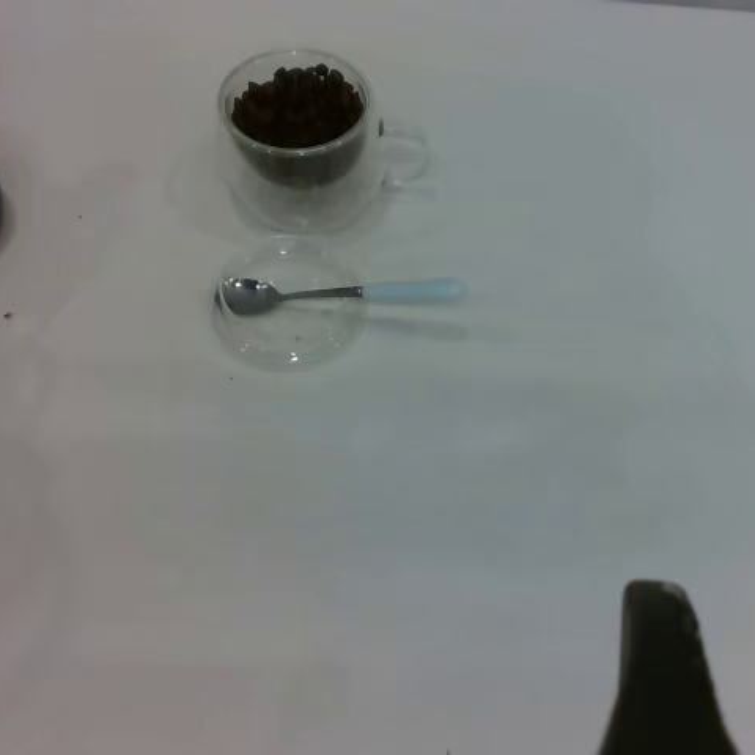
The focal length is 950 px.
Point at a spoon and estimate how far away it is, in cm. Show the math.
Pixel: (247, 294)
Opposite edges: (224, 296), (461, 298)
Size in pixels = √((461 − 224)² + (298 − 296)²) = 237 px
Actual size ≈ 13.6 cm
Distance from the camera = focal length × actual size / size in pixels = 950 × 13.6 / 237 = 54.5 cm
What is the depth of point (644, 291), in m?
0.579
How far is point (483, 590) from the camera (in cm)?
47.5
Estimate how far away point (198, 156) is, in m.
0.599
